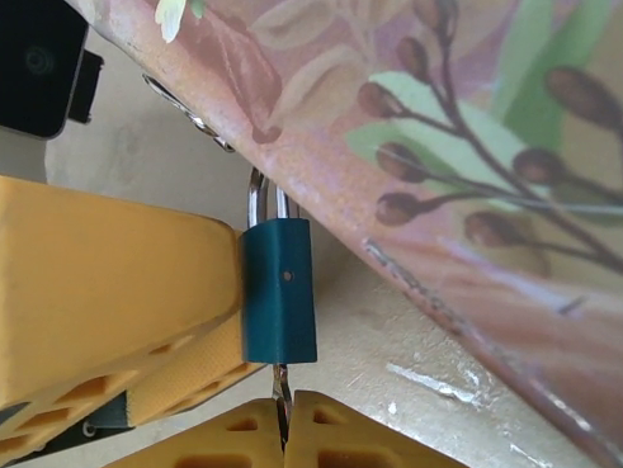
1. Find the depth of the padlock seen at x=279, y=292. Round it. Reply in plain English.
Maybe 9 cm.
2. Find the depth of the thin metal key seen at x=282, y=386. Round it. Reply in plain English.
Maybe 9 cm.
3. Find the depth of pixel x=218, y=429. Round it. Reply in plain English.
Maybe 8 cm.
4. Find the depth of pixel x=169, y=299. Round it. Reply in plain English.
Maybe 7 cm.
5. Find the depth of pixel x=57, y=81. Round it. Reply in plain English.
Maybe 14 cm.
6. Find the depth of pixel x=151, y=60. Round it. Reply in plain English.
Maybe 7 cm.
7. Pixel x=156, y=302 — depth? Round it. Reply in plain English.
I'd say 7 cm.
8. Is pixel x=69, y=0 less than 4.9 cm away from where the picture was taken?
Nope.
